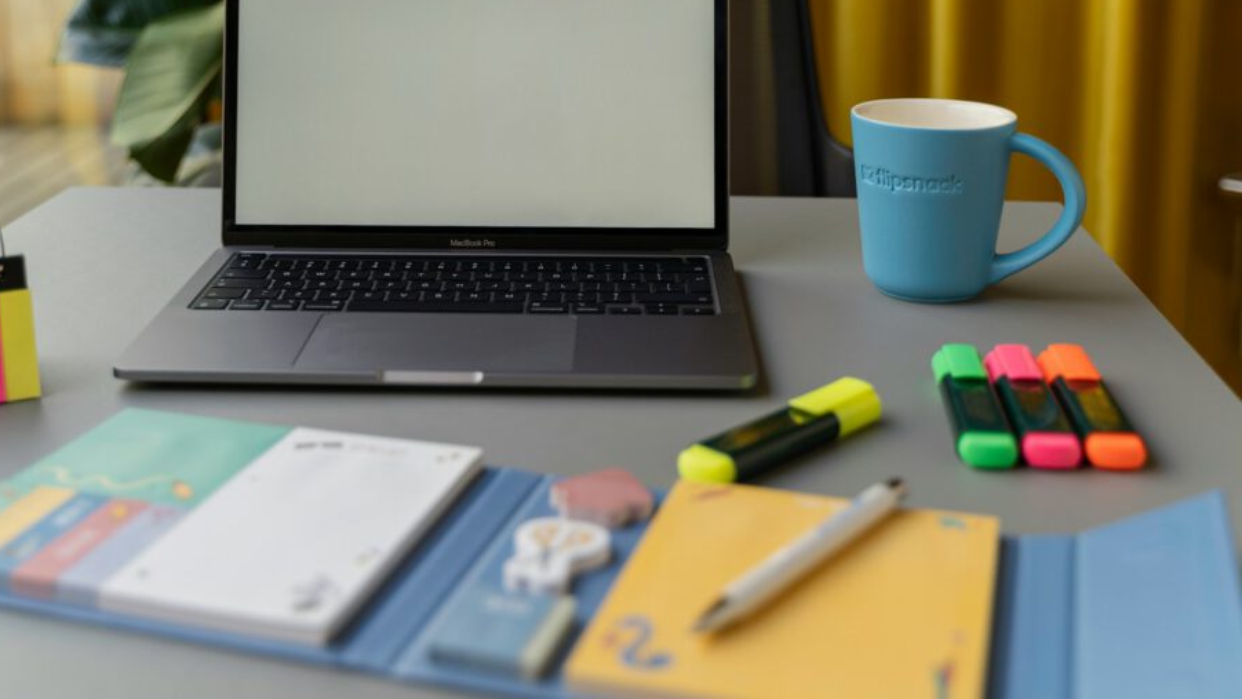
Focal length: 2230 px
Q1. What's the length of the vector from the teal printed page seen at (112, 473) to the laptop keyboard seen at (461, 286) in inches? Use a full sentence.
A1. distance from the teal printed page seen at (112, 473) to the laptop keyboard seen at (461, 286) is roughly 11.0 inches

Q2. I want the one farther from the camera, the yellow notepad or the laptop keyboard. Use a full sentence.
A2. Of the yellow notepad and the laptop keyboard, the one with the larger depth is the laptop keyboard.

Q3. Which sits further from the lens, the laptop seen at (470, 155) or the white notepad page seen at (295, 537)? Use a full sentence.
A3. Between the laptop seen at (470, 155) and the white notepad page seen at (295, 537), the one that lies farther from the camera is the laptop.

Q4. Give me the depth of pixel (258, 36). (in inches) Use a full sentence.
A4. Pixel (258, 36) appears at a camera distance of 48.7 inches.

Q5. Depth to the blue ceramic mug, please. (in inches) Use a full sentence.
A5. The distance from the camera to the blue ceramic mug comes out to 43.7 inches.

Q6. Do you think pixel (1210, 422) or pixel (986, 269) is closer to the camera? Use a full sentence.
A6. From the camera's viewpoint, the closer of pixel (1210, 422) and pixel (986, 269) is pixel (1210, 422).

